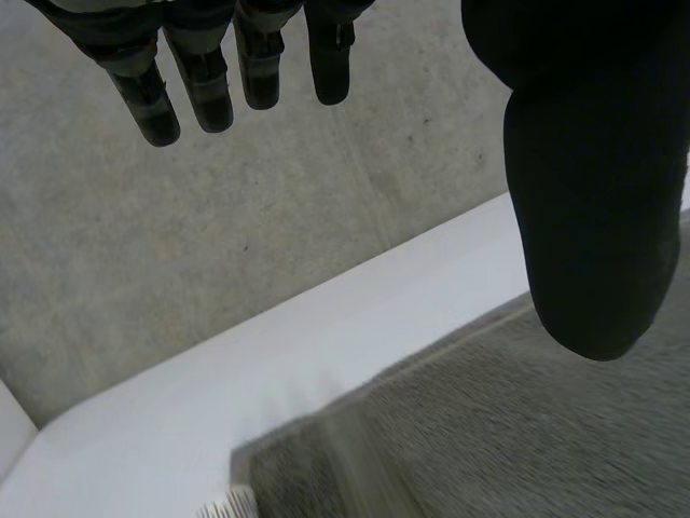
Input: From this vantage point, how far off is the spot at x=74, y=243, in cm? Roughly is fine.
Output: 56 centimeters
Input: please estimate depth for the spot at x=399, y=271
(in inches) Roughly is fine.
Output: 24 inches
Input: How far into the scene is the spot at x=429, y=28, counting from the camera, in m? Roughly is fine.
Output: 0.66 meters
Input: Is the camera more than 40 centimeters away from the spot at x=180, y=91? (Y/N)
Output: Y
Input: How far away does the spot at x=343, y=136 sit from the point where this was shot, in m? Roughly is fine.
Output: 0.65 meters
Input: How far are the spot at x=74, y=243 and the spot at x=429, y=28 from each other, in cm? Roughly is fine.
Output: 61 centimeters
